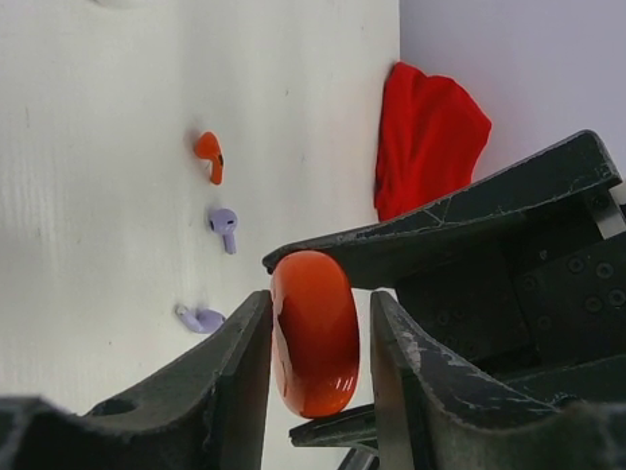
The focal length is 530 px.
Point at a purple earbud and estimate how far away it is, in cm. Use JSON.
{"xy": [221, 218], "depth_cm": 30.8}
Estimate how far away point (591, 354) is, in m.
0.17
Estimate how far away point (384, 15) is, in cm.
67.7
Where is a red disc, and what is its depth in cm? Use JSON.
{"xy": [314, 340], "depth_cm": 13.4}
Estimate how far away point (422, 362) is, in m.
0.09
